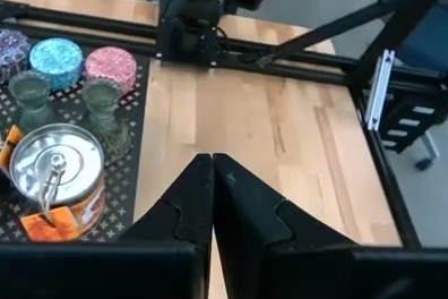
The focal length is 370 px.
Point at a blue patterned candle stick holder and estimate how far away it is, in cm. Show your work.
Pixel: (54, 58)
Endpoints: (41, 42), (78, 81)
Span in pixels = √((78 - 41)² + (81 - 42)²) = 54 px
Physical span ≈ 6.6 cm
Distance = focal length · physical span / span in pixels = 370 · 6.6 / 54 = 45.2 cm
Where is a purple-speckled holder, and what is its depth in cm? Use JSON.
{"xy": [2, 49], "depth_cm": 43.8}
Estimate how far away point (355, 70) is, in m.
0.746
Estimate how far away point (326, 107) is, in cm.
72.2
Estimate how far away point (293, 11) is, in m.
2.453
